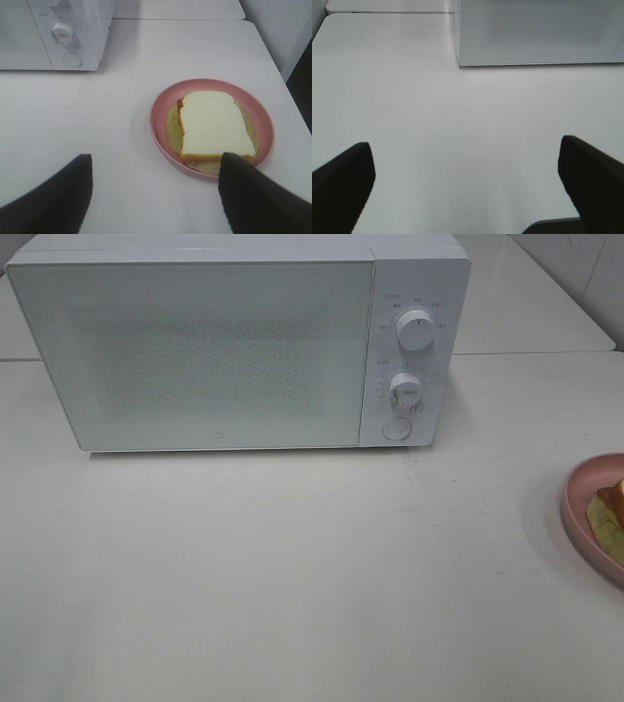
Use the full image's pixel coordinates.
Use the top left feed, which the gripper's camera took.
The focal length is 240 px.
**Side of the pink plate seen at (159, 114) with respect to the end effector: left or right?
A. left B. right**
B. right

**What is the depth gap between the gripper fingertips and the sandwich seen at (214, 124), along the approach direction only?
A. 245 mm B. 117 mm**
A. 245 mm

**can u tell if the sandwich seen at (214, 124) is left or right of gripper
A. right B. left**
A. right

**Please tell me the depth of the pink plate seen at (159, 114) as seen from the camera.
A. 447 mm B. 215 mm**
A. 447 mm

